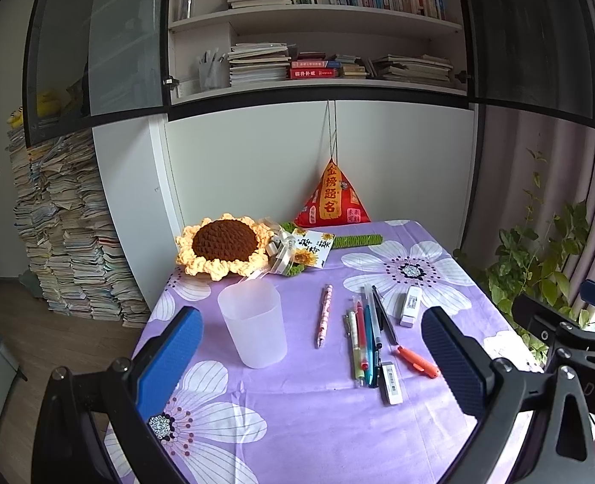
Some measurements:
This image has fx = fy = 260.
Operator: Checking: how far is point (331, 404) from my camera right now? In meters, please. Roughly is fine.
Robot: 0.26
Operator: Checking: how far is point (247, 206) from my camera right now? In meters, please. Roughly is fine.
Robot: 0.82
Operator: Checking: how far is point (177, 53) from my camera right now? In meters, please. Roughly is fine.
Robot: 0.63
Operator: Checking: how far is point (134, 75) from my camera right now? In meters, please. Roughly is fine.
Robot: 0.55
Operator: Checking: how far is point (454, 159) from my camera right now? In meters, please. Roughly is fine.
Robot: 0.78
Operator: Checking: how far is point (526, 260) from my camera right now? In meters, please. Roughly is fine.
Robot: 0.47
